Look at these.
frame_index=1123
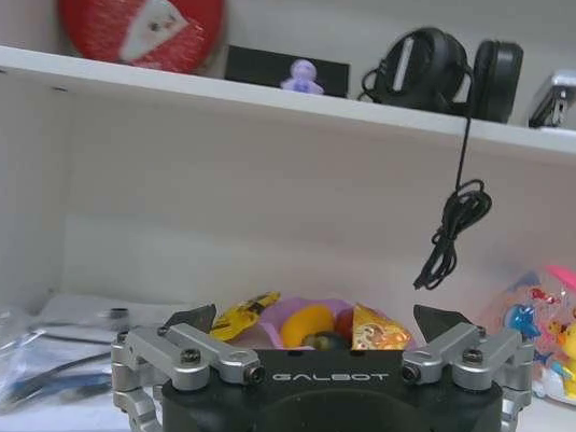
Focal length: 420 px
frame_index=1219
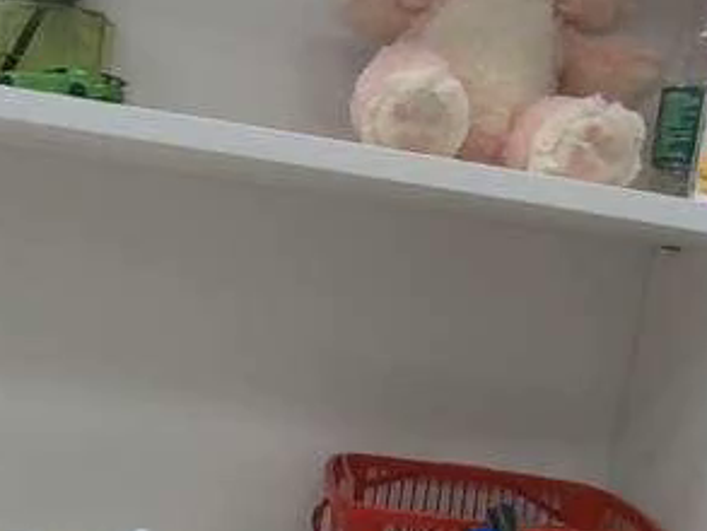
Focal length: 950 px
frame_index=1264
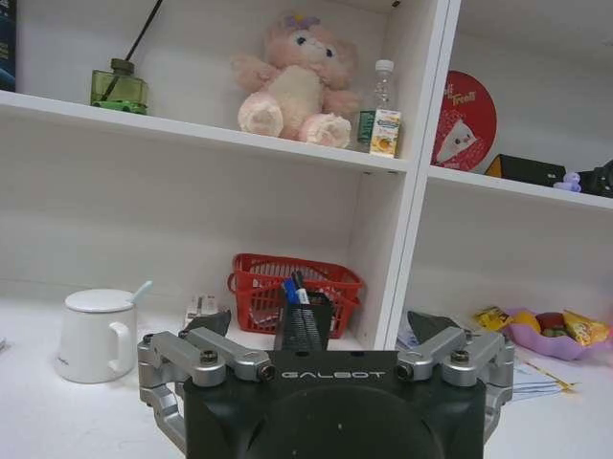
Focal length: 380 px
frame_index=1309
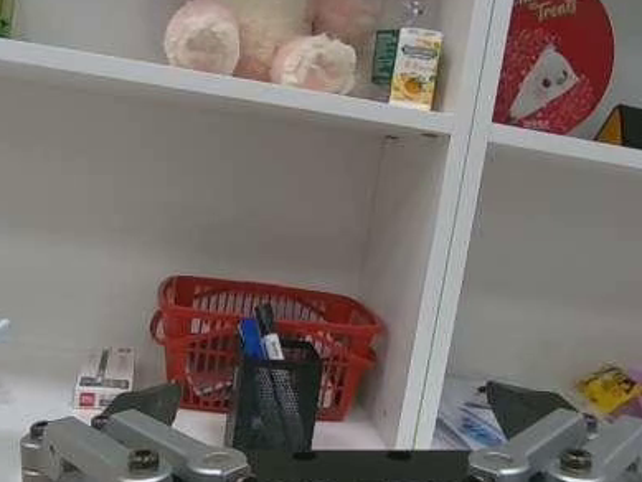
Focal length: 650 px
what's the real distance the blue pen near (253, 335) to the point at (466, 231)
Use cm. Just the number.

23.0

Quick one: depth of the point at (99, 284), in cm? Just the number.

81.1

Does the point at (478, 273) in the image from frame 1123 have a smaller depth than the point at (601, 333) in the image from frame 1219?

Yes.

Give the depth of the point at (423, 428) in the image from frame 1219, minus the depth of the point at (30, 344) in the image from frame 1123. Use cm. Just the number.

35.6

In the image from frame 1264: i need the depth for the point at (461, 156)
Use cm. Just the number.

79.1

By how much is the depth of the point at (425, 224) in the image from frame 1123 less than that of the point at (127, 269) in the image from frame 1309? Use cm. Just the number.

12.6

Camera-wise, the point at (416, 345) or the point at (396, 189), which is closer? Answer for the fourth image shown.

point at (416, 345)

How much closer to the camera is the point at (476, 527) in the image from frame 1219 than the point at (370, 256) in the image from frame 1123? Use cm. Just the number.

13.5

